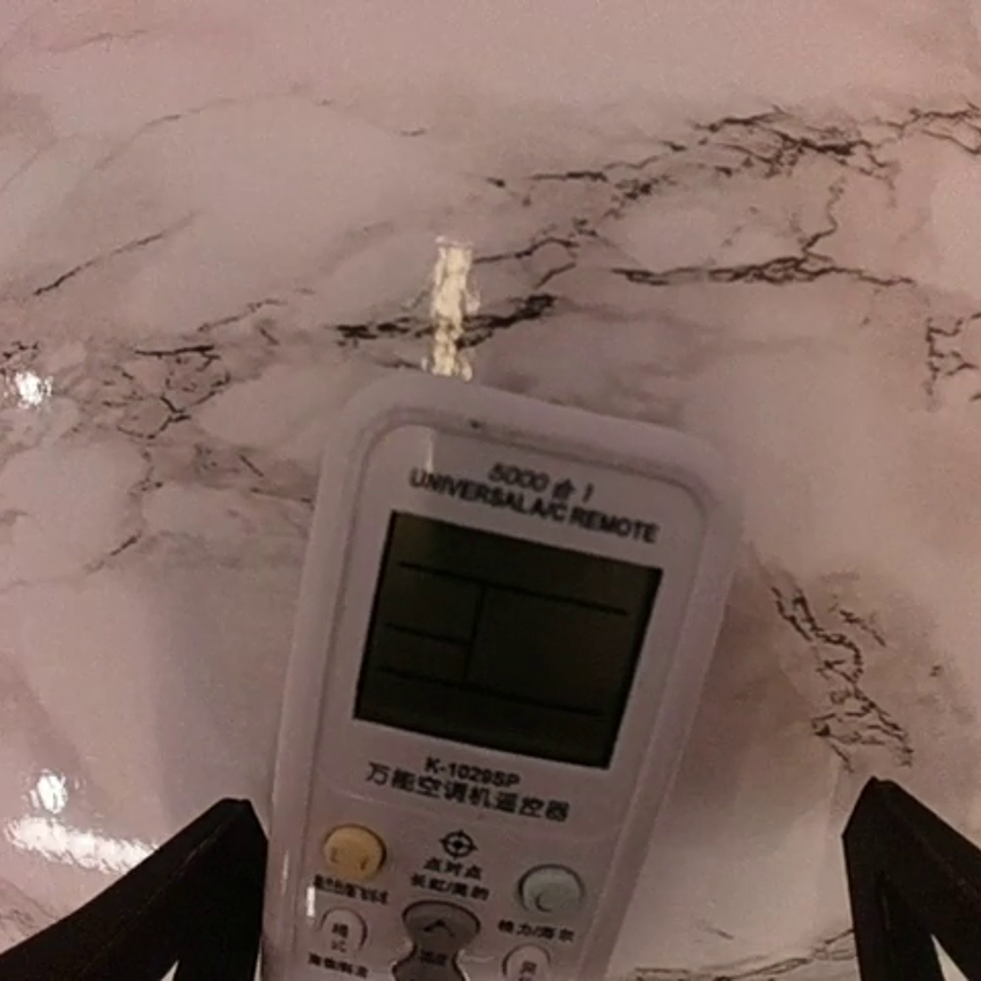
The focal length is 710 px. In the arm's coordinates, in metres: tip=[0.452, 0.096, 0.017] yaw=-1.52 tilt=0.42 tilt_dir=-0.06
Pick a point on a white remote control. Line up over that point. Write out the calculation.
White remote control: pixel (522, 561)
Going straight down, the gripper lands at: (559, 837)
Offset right in the image: about -0.005 m
Offset up in the image: about 0.043 m
Image right, in the arm's axes = (cos(yaw), sin(yaw)) = (cos(-1.52), sin(-1.52)) = (0.051, -0.999)
Image up, in the arm's axes = (-sin(yaw), cos(yaw)) = (0.999, 0.051)
Move = offset right * image right + offset up * image up = -0.005 * (0.051, -0.999) + 0.043 * (0.999, 0.051) = (0.043, 0.007) m
Goal = tip + move = (0.452, 0.096) + (0.043, 0.007) = (0.495, 0.103) m
Length of the move = sqrt(0.043^2 + 0.007^2) = 0.044 m
Lined up before moving (within 0.02 m)? 0.044 >= 0.02, so no
